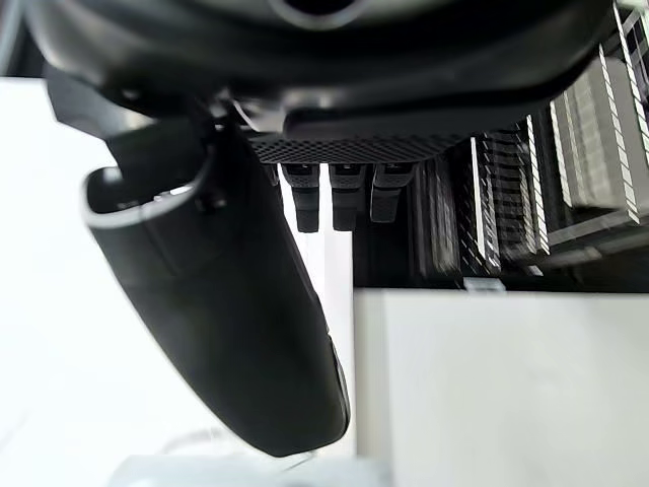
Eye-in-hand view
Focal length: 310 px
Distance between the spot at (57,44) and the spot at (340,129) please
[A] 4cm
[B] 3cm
A
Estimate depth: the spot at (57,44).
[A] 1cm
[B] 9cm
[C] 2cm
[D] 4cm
D
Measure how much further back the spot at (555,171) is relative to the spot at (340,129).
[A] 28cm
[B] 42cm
B
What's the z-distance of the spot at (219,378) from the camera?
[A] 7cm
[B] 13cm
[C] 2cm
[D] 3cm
A
